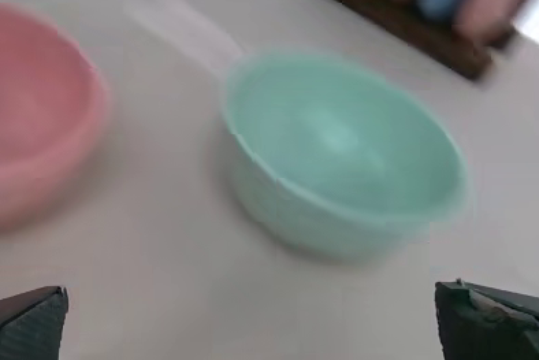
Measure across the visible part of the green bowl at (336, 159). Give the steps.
True size ≈ 12.2 cm
Edge pixels: (223, 121), (461, 201)
Size in the image = √((461 − 223)² + (201 − 121)²) = 251 px
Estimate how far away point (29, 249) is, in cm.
24.2
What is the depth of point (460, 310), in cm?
9.2
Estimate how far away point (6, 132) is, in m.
0.280
